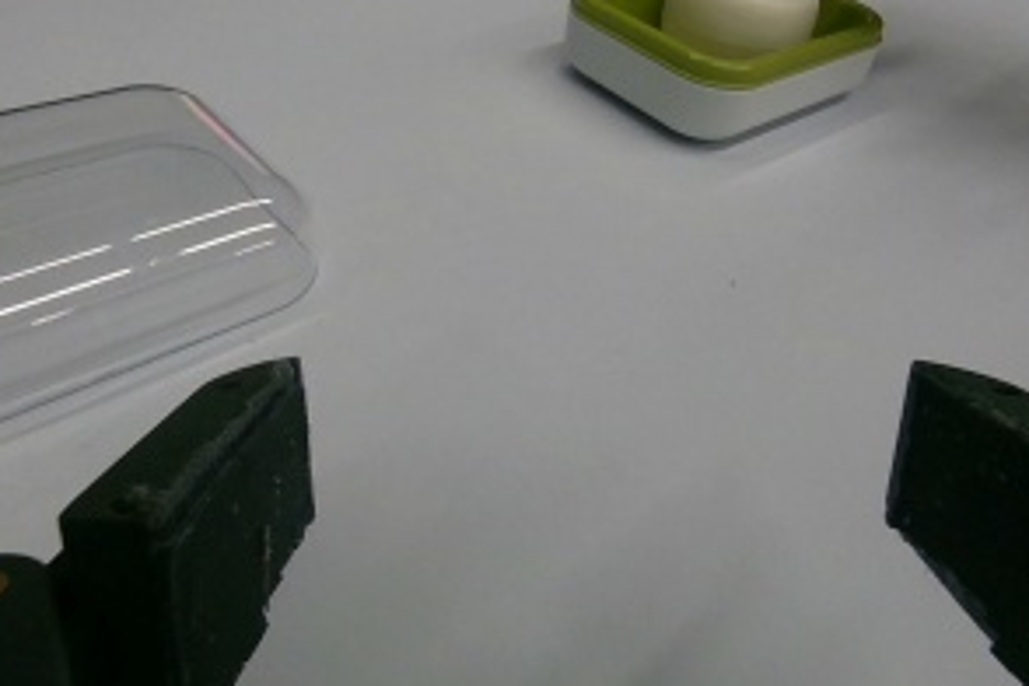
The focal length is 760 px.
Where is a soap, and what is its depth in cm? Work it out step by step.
Position in the image: (740, 12)
Opposite edges: (666, 5), (817, 5)
Size in the image = 817 - 666 = 151 px
Physical size ~ 6.2 cm
Distance = focal length * physical size / size in the image = 760 * 6.2 / 151 = 31.2 cm
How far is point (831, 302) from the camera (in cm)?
25.4
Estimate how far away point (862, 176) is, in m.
0.313
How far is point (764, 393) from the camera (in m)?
0.221
